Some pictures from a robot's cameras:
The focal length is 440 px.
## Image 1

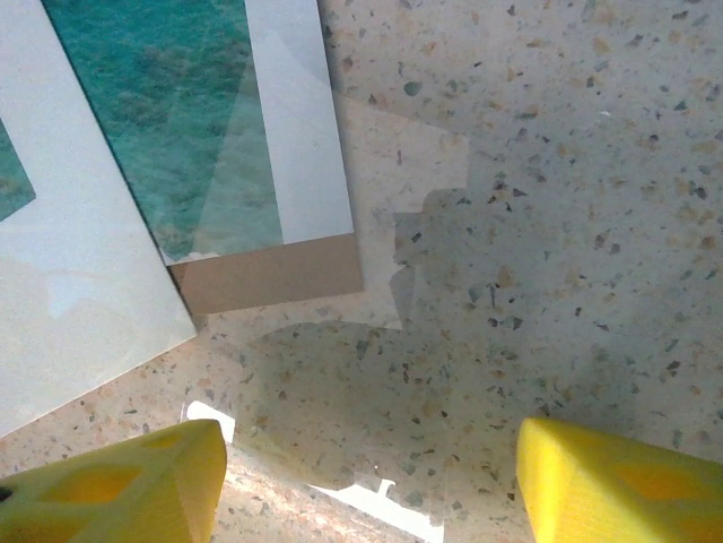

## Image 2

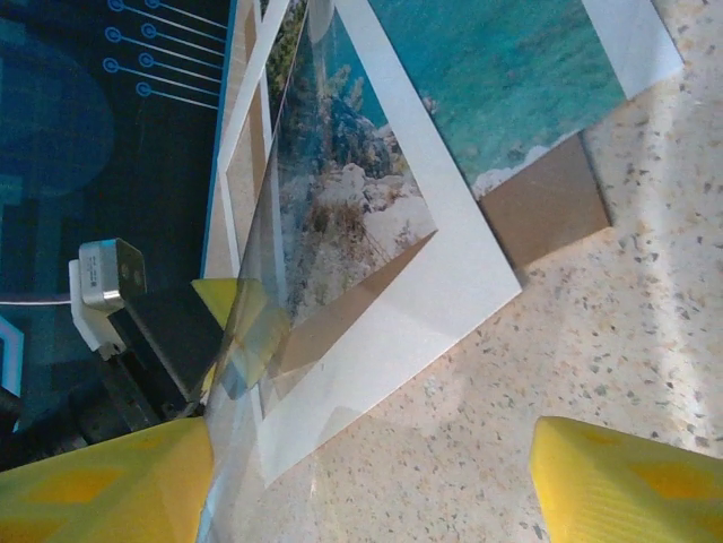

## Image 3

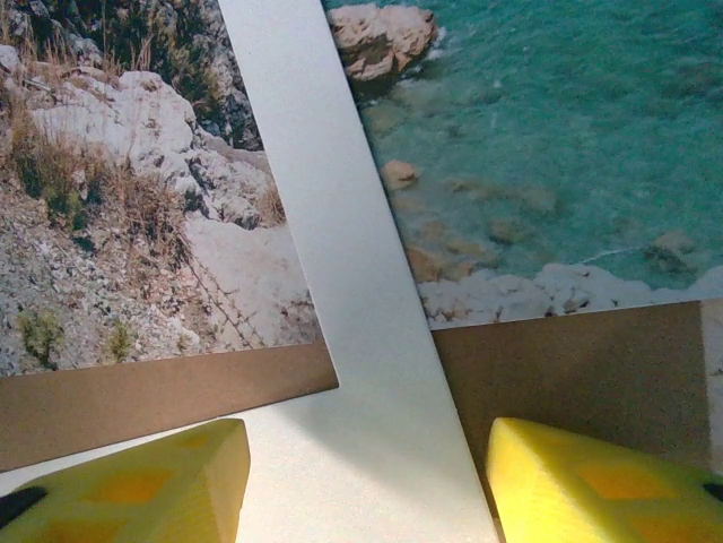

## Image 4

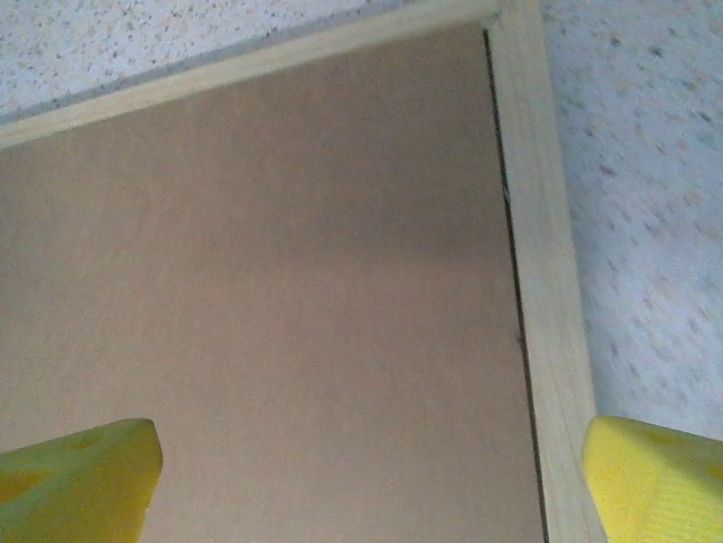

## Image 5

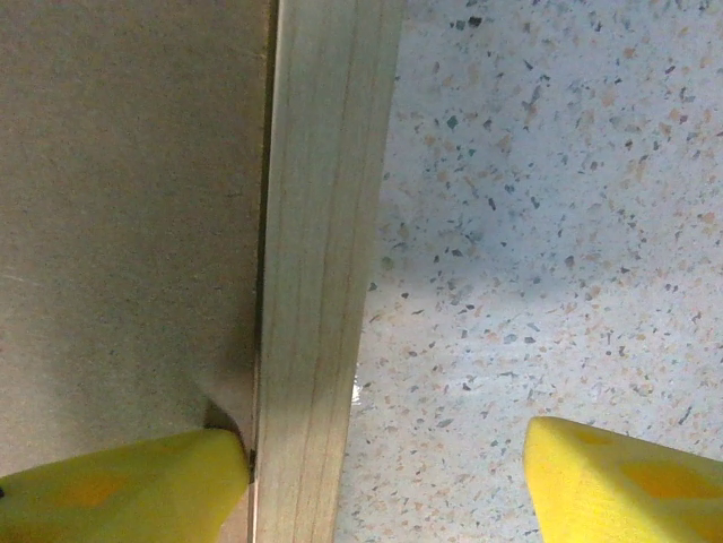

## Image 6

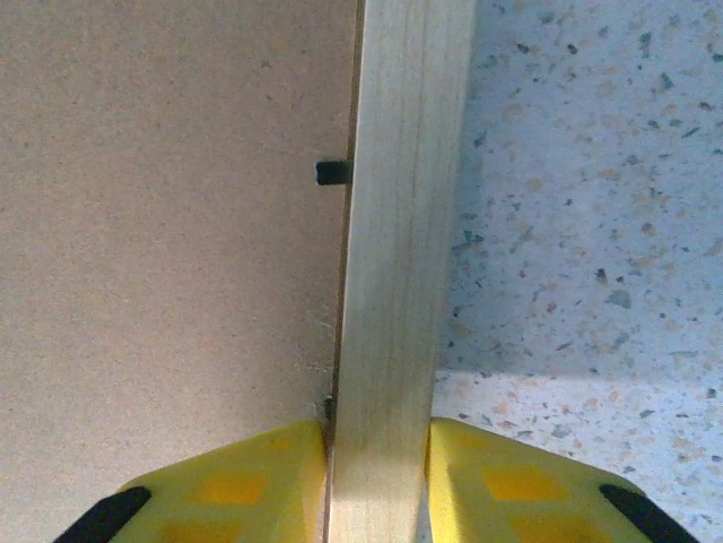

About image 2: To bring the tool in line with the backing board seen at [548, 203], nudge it right.
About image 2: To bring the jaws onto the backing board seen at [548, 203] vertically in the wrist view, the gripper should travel 24 millimetres up.
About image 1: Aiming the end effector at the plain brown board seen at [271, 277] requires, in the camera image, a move up.
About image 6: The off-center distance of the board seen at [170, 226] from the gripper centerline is 48 millimetres left.
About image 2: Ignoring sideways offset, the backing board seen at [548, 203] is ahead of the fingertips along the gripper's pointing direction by 88 millimetres.
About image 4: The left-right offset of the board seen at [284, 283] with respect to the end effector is 34 millimetres left.
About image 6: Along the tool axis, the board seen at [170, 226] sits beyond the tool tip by 33 millimetres.
